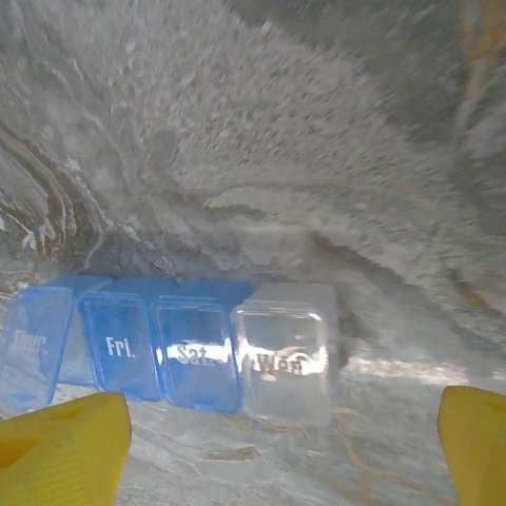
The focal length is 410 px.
**Compute the lateral displacement of the translucent blue pill box at pixel [40, 352] from the center of the fingertips.
(A) left by 8cm
(B) right by 8cm**
(A)

**Report the distance the translucent blue pill box at pixel [40, 352] lies ahead of the fingertips along the gripper's heading. No need to be exact.**
4cm

